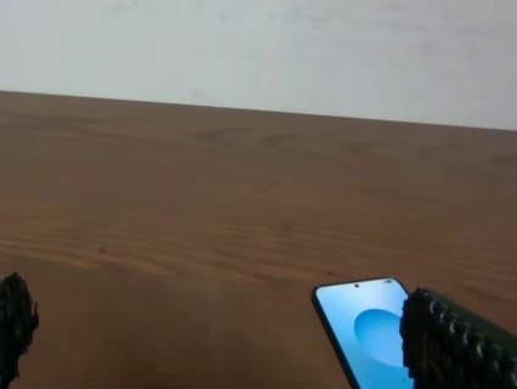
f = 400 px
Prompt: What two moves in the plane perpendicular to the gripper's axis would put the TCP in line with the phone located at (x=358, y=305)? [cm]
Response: Go 10.7 centimetres to the right and 15.1 centimetres down.

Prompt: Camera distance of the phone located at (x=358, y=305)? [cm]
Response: About 29.9 centimetres.

